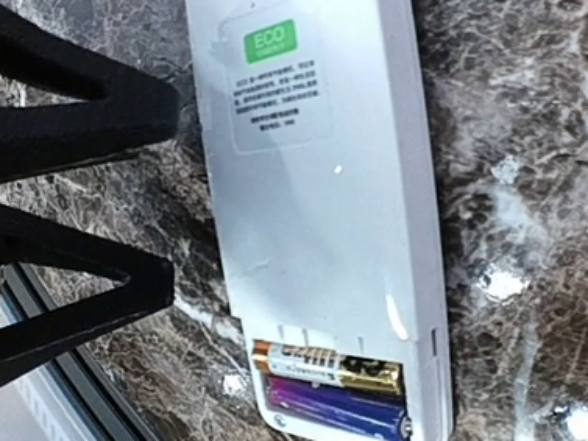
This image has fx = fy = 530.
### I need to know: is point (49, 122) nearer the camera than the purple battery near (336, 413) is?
Yes.

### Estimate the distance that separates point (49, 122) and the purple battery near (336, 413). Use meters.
0.091 m or so.

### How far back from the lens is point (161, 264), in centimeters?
Close to 15.5 cm.

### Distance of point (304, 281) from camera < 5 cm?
No.

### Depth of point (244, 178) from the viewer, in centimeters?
Roughly 12.3 cm.

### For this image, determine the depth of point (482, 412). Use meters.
0.114 m or so.

